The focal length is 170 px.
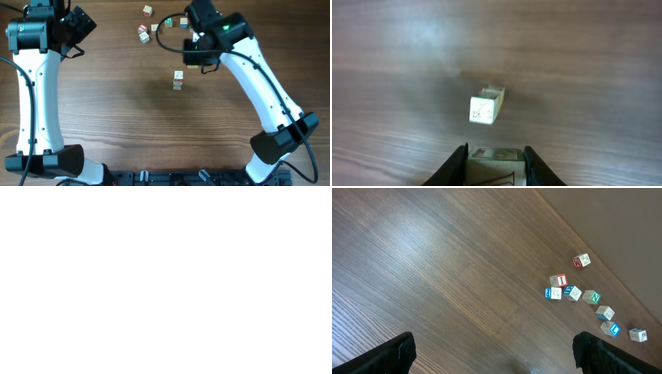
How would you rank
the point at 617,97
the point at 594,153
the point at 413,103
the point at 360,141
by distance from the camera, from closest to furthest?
the point at 617,97
the point at 594,153
the point at 413,103
the point at 360,141

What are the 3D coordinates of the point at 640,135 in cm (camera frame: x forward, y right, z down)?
(29.3, 25.7, 7.7)

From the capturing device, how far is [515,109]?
32.4cm

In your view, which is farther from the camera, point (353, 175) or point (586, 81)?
point (353, 175)

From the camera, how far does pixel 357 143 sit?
0.406 metres

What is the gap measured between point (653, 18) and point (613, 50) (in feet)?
0.230

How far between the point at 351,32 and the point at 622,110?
0.564 m

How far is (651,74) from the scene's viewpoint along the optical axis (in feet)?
0.901

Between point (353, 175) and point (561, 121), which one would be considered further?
point (353, 175)

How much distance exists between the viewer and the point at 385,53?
35.4 centimetres

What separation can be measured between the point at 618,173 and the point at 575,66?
0.710 feet

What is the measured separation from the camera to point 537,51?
11.82 inches

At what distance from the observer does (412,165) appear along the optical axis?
0.388 meters

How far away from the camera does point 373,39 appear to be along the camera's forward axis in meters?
0.353

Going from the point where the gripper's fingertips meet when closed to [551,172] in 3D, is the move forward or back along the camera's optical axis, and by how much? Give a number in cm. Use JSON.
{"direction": "back", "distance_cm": 3.2}

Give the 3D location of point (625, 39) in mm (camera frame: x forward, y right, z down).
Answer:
(273, 214, -88)

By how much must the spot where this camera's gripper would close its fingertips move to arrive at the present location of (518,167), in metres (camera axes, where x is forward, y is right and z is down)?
(-0.014, 0.012, 0.001)

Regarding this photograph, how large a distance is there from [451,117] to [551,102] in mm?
202

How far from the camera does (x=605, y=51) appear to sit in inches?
11.06

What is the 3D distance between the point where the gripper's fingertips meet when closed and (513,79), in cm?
23.1

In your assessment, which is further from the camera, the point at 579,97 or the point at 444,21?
the point at 444,21

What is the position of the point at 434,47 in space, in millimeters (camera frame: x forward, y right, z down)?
(333, -121, -89)

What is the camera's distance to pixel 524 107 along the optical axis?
0.320m

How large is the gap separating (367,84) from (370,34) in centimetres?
11.1

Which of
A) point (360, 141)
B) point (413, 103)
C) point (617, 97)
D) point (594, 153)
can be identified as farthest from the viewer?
point (360, 141)

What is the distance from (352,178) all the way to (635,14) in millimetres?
704

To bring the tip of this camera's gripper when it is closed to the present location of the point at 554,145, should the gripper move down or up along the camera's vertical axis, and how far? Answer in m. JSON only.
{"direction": "down", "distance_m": 0.067}
